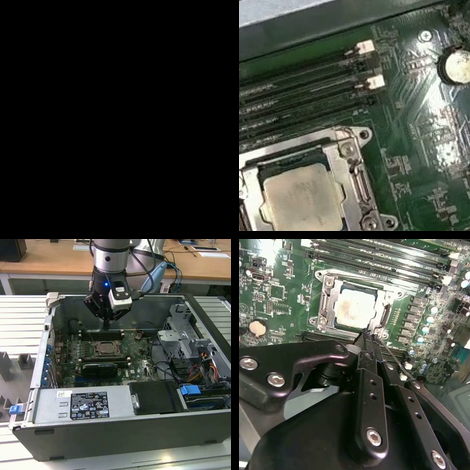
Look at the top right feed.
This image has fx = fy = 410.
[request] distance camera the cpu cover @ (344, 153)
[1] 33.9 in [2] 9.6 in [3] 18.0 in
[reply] [2] 9.6 in
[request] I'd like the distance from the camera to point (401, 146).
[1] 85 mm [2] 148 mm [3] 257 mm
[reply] [3] 257 mm
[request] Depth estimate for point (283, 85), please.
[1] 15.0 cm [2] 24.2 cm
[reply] [2] 24.2 cm
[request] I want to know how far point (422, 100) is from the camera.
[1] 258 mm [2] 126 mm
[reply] [1] 258 mm
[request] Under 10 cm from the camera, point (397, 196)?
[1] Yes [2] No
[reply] [2] No
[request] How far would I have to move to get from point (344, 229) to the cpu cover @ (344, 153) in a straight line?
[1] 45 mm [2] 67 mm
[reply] [1] 45 mm
